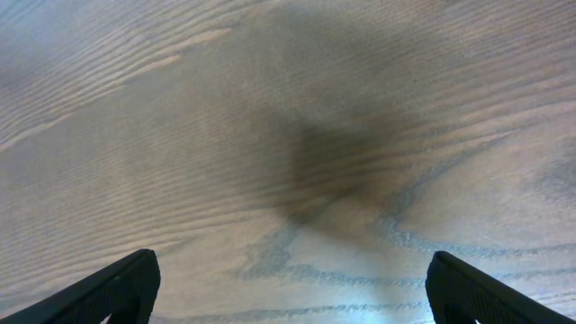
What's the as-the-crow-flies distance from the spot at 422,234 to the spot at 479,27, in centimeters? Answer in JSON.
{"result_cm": 15.5}
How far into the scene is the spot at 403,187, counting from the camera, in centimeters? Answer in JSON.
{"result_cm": 20.8}
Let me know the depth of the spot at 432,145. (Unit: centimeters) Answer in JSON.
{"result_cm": 20.7}
